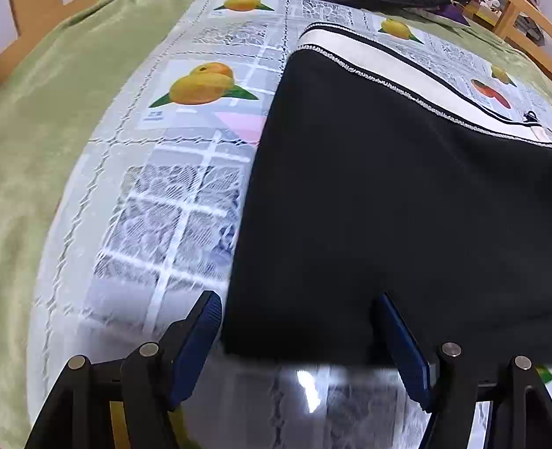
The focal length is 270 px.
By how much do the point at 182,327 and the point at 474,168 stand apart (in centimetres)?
20.8

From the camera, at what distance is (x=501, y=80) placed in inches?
12.64

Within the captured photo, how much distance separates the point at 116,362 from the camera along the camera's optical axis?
2.77 inches

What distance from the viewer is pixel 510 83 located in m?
0.325

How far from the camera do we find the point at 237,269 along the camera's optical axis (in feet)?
0.411

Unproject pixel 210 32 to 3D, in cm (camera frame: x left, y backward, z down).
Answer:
(8.1, -24.8, -21.9)

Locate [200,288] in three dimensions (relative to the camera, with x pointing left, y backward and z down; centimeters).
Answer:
(3.6, -12.4, 3.0)

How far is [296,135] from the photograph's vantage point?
150 mm

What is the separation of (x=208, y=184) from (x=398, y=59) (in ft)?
0.607

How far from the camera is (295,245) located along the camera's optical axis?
128 mm

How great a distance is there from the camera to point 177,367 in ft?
0.225

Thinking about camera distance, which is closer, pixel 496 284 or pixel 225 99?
pixel 496 284

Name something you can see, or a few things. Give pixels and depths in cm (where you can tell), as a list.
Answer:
- fruit-print mat [196, 193]: 14.9 cm
- wooden bed rail [540, 30]
- green blanket [18, 183]

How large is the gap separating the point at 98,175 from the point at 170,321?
0.356 feet

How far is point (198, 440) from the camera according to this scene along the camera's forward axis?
0.087 m

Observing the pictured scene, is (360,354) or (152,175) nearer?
(360,354)

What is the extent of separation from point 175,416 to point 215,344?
0.041 metres

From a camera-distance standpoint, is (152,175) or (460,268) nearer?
(460,268)
